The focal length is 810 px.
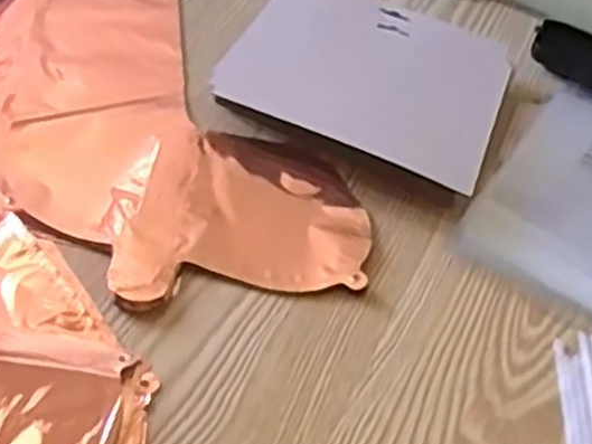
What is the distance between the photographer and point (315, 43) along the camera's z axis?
653 millimetres

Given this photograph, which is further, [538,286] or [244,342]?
[538,286]

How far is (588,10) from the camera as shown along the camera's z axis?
2.609 ft

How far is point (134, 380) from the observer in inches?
17.87

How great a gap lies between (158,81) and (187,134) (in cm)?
6.7

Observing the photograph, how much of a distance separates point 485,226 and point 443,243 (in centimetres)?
3.7

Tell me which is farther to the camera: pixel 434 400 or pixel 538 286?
pixel 538 286

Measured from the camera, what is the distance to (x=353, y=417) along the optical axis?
1.570 ft

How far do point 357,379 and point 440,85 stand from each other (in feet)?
0.842

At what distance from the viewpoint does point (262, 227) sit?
550 mm

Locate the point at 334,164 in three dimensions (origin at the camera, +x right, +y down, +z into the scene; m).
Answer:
(0.027, -0.043, 0.609)

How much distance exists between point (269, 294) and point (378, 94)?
0.652ft

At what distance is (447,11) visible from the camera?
0.784m

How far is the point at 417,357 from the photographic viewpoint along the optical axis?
516 mm

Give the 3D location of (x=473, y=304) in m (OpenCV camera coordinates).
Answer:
(0.111, 0.051, 0.553)

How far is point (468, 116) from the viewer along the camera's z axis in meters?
0.625

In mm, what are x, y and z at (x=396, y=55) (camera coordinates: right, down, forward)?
(79, -135, 661)

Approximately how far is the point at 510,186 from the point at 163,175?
0.842 feet

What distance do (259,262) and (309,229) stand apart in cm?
4.7

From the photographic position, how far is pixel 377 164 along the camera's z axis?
2.019ft

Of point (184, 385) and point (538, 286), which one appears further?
point (538, 286)
